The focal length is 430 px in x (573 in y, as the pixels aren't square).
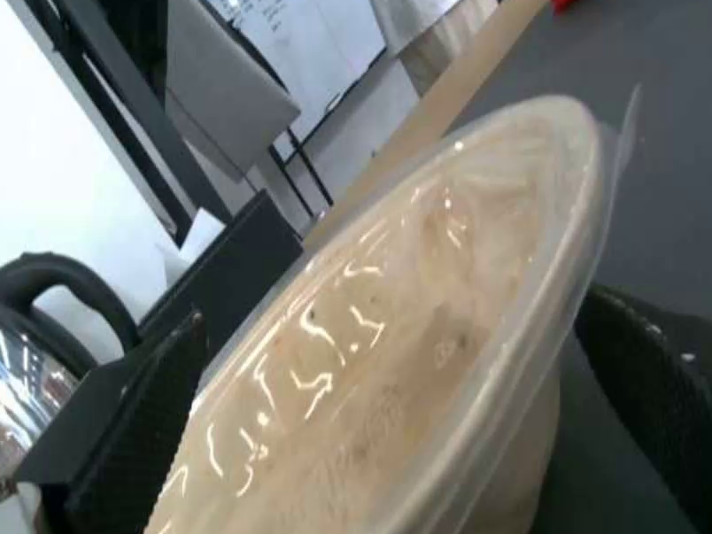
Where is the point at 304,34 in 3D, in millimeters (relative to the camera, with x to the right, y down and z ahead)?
(-320, -1089, 2692)

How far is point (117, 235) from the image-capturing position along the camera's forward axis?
0.588 meters

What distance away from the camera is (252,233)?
55.9 centimetres

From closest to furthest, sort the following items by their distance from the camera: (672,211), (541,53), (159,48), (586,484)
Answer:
(586,484)
(672,211)
(541,53)
(159,48)

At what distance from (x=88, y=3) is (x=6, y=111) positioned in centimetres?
23.1

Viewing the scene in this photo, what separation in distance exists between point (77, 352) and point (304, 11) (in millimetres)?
2537

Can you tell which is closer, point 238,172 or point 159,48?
point 159,48

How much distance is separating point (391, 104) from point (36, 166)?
2.673 metres

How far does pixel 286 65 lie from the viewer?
8.739ft

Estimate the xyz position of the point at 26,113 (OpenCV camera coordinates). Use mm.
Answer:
(-421, -147, 537)

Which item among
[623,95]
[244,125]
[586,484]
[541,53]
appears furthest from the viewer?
[244,125]

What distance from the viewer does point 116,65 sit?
688 millimetres

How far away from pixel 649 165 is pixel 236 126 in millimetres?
1764

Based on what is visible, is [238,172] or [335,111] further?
[335,111]

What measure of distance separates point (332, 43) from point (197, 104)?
4.282 ft

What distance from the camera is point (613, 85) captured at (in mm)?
282

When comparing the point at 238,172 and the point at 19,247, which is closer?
the point at 19,247

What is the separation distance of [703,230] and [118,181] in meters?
0.633

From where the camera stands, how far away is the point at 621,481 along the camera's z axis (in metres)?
0.117

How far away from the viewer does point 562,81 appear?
0.347 meters

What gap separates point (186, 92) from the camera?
166.3 centimetres

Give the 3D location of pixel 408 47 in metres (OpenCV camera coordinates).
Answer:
(0.159, -0.491, 1.288)

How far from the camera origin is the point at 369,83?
9.654 feet
